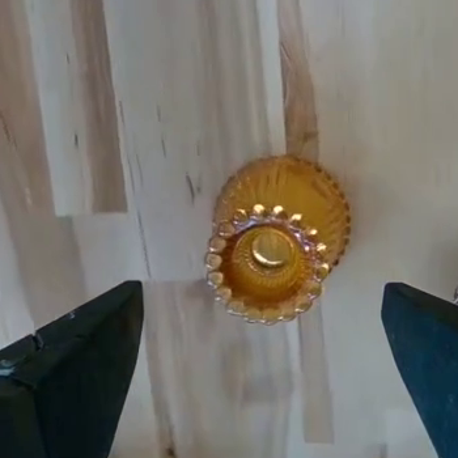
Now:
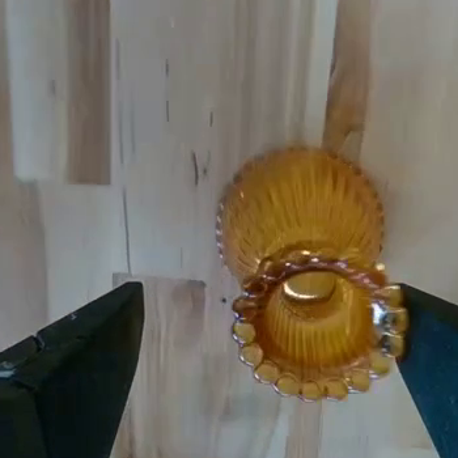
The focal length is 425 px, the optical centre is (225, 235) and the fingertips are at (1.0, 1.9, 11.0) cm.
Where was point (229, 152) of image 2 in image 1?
[215, 171]
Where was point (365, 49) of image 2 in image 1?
[307, 75]
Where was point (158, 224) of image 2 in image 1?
[168, 237]
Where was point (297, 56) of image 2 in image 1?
[255, 89]
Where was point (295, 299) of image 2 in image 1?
[264, 264]
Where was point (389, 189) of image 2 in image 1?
[348, 179]
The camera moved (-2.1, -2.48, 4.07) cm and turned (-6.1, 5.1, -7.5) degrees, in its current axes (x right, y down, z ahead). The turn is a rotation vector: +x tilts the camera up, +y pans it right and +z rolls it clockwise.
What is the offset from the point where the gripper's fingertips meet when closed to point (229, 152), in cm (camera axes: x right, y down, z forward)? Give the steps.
Same point in image 1: (215, 171)
Lens distortion: small
Corrected for the turn = (215, 171) rotated by (6.1, -5.1, 7.5) degrees = (188, 120)
Shift in x = 188 - 229 = -41 px
Pixels from centre = 188 - 225 = -37 px
Depth = (focal length * move right - pixels from centre * move ahead) / shift = (425 * (-2.1) - (-37) * 4.07) / (-41) = (-892.5 - (-150.59)) / (-41) = -741.91 / (-41) = 18.1 cm
Right of the camera = (x - centre x) * depth / focal length = (229 - 225) * 18.1 / 425 = 0.2 cm
Down from the camera = (y - centre y) * depth / focal length = (152 - 235) * 18.1 / 425 = -3.5 cm
Offset = (right, down, depth) - fingertips = (0.2, -3.5, 18.1) - (1.0, 1.9, 11.0) = (-0.8, -5.4, 7.1) cm
Between the fingers? no
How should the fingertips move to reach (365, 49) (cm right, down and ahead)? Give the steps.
Same point in image 1: (307, 75)
Lens distortion: small
Corrected for the turn = (307, 75) rotated by (6.1, -5.1, 7.5) degrees = (295, 34)
Shift in x = 295 - 365 = -70 px
Pixels from centre = 295 - 225 = 70 px
Depth = (focal length * move right - pixels from centre * move ahead) / shift = (425 * (-2.1) - 70 * 4.07) / (-70) = (-892.5 - 284.9) / (-70) = -1177.4 / (-70) = 16.8 cm
Right of the camera = (x - centre x) * depth / focal length = (365 - 225) * 16.8 / 425 = 5.5 cm
Down from the camera = (y - centre y) * depth / focal length = (49 - 235) * 16.8 / 425 = -7.4 cm
Offset = (right, down, depth) - fingertips = (5.5, -7.4, 16.8) - (1.0, 1.9, 11.0) = (4.5, -9.3, 5.8) cm
Between the fingers? no
